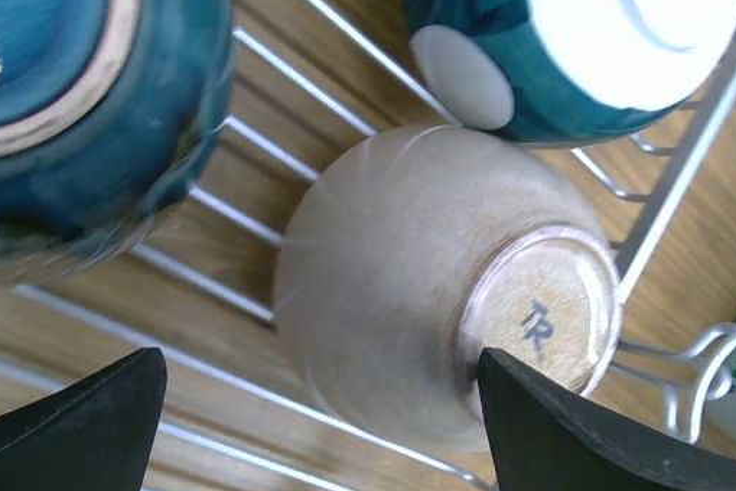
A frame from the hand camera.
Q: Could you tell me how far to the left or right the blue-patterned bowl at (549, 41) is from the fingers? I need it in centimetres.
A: 6.3 to the right
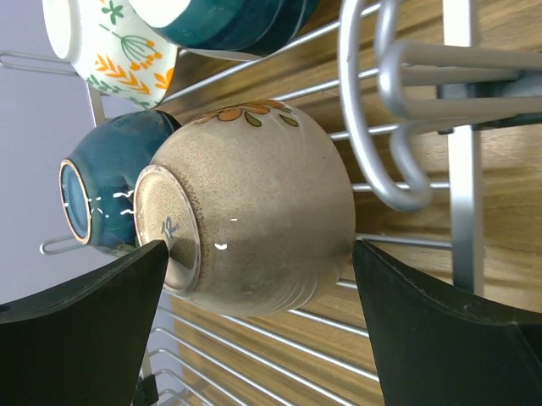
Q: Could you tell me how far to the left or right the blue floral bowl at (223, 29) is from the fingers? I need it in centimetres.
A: 1.4 to the left
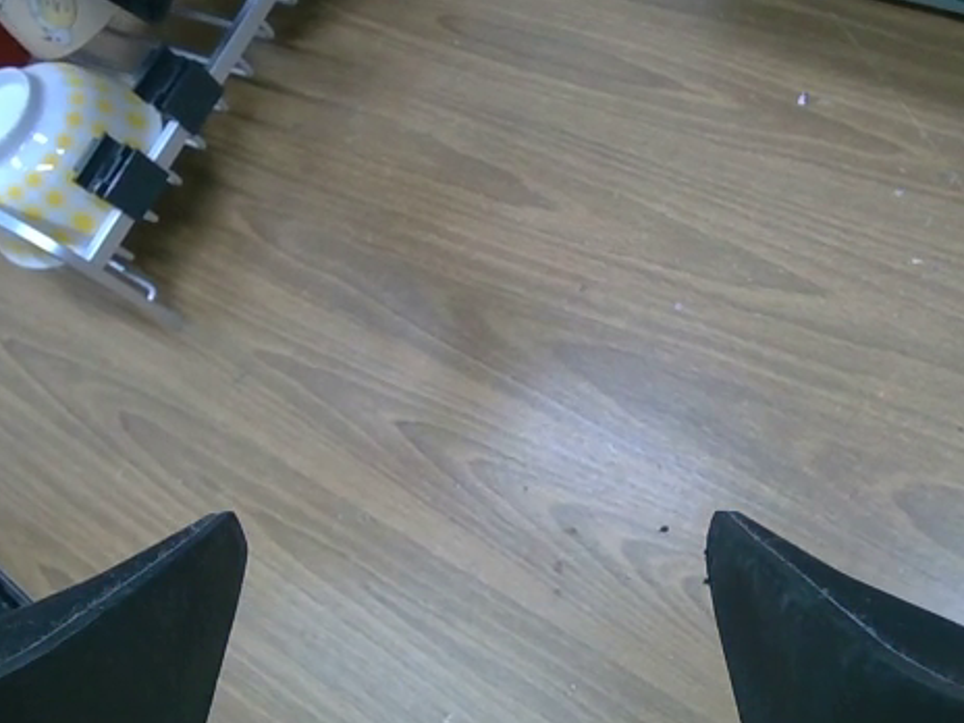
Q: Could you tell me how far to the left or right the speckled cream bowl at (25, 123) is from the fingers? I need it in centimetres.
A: 23.1 to the left
